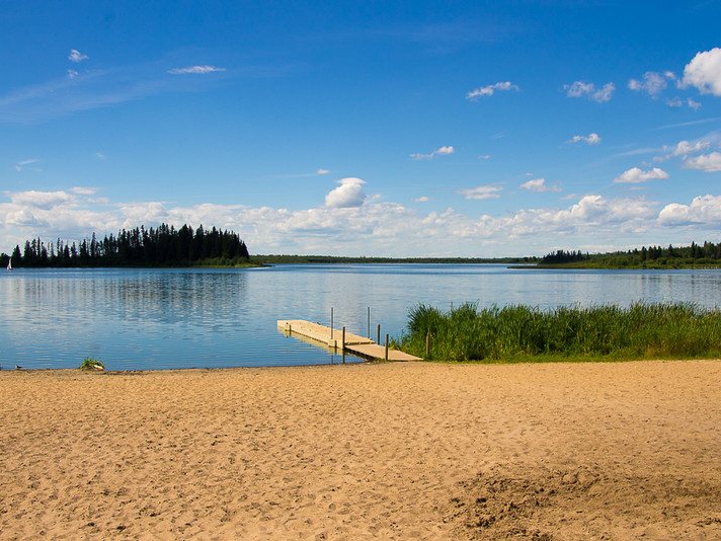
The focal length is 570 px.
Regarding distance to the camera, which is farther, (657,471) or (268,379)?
(268,379)

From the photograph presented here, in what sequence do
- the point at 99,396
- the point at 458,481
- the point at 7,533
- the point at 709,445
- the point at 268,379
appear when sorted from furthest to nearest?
the point at 268,379, the point at 99,396, the point at 709,445, the point at 458,481, the point at 7,533

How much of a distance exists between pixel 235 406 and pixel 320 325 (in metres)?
17.5

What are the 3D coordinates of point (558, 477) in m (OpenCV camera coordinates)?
(2.37, 2.49, 6.89)

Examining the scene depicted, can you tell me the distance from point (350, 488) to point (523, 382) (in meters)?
7.58

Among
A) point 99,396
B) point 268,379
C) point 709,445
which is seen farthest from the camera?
point 268,379

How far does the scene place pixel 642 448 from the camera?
26.4ft

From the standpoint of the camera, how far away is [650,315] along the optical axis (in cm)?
2190

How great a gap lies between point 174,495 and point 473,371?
1015 cm

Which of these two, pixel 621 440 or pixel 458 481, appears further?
pixel 621 440

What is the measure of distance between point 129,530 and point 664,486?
5810mm

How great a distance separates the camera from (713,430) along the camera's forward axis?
8908mm

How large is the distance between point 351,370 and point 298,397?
4744 mm

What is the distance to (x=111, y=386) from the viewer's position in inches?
518

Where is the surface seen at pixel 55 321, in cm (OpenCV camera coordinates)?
(-1724, 290, 3219)

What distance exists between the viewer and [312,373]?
1569cm

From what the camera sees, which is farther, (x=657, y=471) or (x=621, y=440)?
(x=621, y=440)

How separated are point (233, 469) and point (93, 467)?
1.83 metres

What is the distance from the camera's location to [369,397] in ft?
38.3

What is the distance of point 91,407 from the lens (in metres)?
10.7

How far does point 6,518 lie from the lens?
587 centimetres

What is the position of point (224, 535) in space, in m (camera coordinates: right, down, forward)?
(-1.31, 2.55, 5.51)

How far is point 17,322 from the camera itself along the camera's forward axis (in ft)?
103
